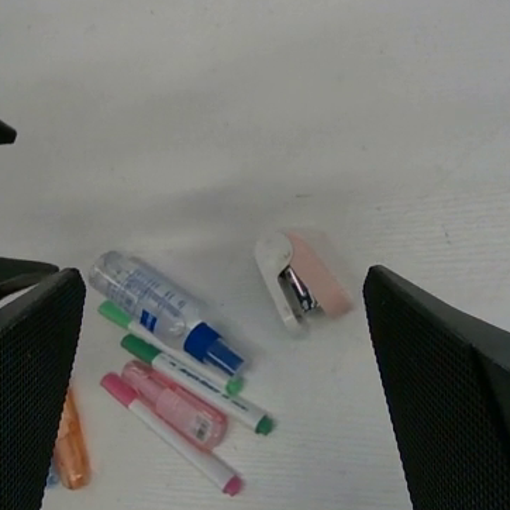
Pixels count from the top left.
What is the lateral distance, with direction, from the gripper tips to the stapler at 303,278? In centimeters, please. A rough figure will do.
Right by 5 cm.

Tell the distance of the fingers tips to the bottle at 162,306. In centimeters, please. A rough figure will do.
24 cm.

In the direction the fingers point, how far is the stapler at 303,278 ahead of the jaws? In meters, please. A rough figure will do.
0.10 m.

